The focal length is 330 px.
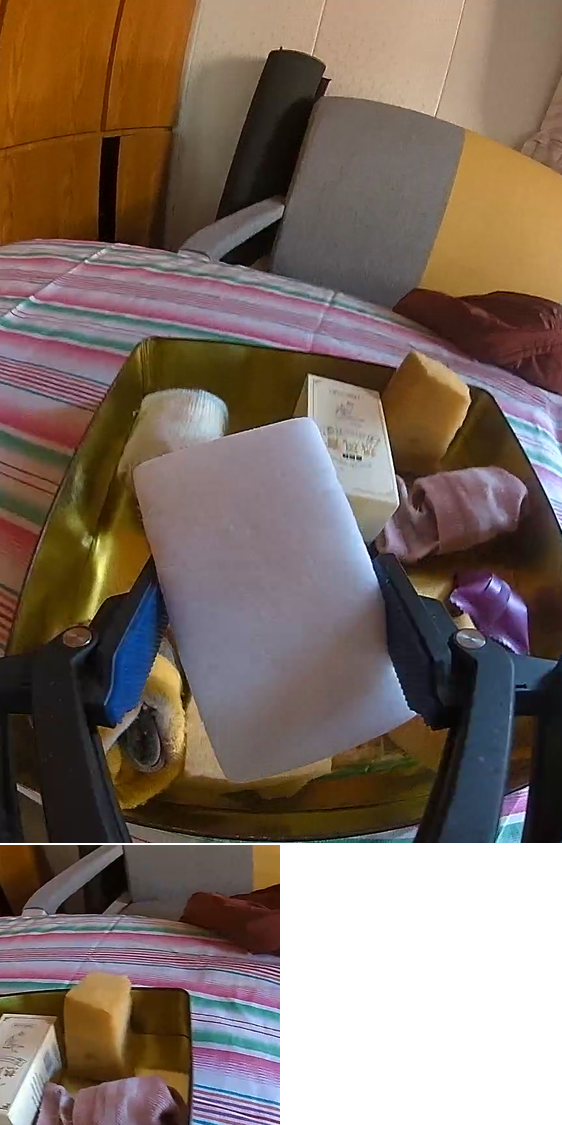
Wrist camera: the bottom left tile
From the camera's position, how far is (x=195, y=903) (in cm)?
44.5

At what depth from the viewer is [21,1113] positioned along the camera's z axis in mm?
195

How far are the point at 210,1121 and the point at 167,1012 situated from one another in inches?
3.67

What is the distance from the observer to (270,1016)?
0.986ft

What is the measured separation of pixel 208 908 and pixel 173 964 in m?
0.100

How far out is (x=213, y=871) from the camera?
87.2 centimetres

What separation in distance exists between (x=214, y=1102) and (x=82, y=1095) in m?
0.100

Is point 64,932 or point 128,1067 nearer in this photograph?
point 128,1067

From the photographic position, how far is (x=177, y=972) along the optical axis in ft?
1.191

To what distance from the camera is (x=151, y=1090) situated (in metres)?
0.191

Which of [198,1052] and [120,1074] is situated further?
[198,1052]

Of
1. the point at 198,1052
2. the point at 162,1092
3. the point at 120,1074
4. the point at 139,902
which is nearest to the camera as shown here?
the point at 162,1092

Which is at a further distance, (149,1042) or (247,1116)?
(149,1042)

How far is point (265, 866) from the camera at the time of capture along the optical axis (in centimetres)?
79.8

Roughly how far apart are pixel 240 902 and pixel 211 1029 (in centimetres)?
16.5

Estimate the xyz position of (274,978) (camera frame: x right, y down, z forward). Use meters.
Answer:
(0.147, -0.018, 0.342)

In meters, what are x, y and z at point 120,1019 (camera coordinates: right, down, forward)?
(-0.014, 0.023, 0.224)

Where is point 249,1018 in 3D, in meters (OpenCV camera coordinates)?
(0.103, 0.024, 0.299)

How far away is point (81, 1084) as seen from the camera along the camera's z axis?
25.4cm

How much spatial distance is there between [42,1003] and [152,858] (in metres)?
0.767

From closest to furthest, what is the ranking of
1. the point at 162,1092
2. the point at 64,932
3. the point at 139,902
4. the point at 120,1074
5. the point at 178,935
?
the point at 162,1092 < the point at 120,1074 < the point at 178,935 < the point at 64,932 < the point at 139,902

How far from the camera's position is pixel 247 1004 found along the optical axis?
1.031 ft

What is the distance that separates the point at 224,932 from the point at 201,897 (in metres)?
0.063
